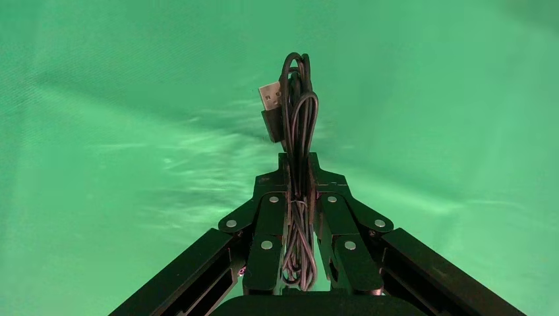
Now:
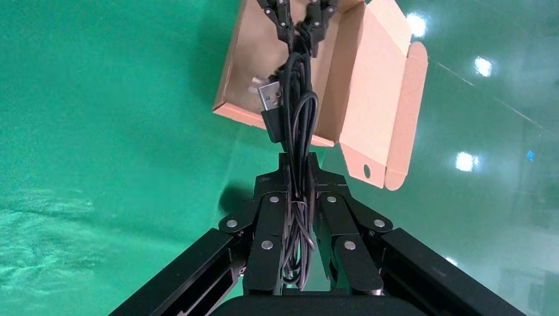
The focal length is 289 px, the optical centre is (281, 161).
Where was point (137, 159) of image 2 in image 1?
[387, 53]
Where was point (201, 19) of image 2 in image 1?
out of view
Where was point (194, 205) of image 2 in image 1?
[463, 135]
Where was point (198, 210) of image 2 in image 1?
[467, 144]
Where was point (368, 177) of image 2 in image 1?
out of view
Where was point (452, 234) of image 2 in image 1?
out of view
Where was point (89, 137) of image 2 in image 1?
[321, 13]
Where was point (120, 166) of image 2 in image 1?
[363, 64]
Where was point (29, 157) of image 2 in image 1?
[243, 47]
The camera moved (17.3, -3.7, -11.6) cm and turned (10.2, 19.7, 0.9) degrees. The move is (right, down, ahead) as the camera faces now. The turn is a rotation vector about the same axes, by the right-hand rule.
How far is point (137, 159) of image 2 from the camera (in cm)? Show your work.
Same point in image 1: (387, 53)
Lens distortion: small
With the camera's turn undone = (387, 53) rotated by (-10.2, -19.7, -0.9) degrees = (280, 113)
Shift in x = 280 - 137 = 143 px
Pixels from centre = 280 - 281 = -1 px
Depth = (focal length * move right - pixels from centre * move ahead) / shift = (289 * 17.3 - (-1) * (-11.6)) / 143 = (4999.7 - 11.6) / 143 = 4988.1 / 143 = 34.9 cm
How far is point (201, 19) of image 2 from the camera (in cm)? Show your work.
Same point in image 1: out of view, so can't triangulate
Estimated depth ~ 37.6 cm
